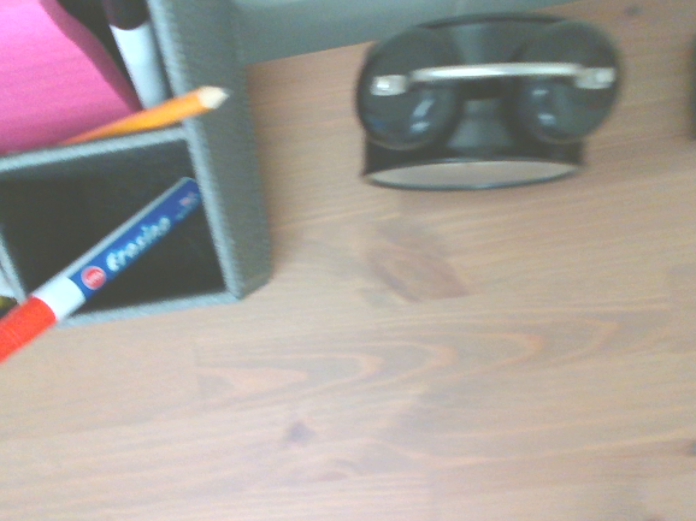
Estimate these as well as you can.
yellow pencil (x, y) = (151, 117)
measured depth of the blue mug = Not in this picture
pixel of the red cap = (12, 338)
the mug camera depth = No mug in view
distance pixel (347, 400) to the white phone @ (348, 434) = No white phone in view
